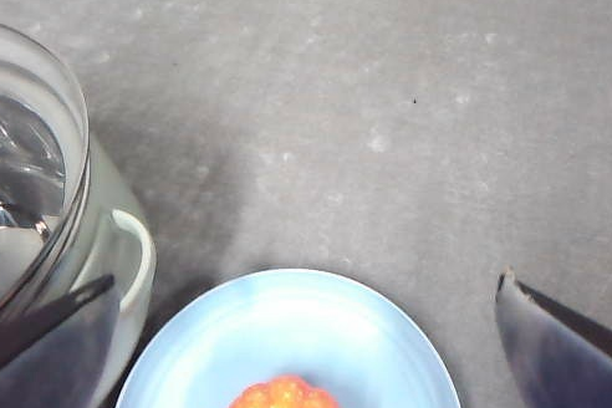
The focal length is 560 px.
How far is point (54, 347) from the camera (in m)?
0.098
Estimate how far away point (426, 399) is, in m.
0.334
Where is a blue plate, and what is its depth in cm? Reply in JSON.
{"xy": [319, 326], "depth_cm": 36.1}
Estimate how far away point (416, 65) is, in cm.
49.5
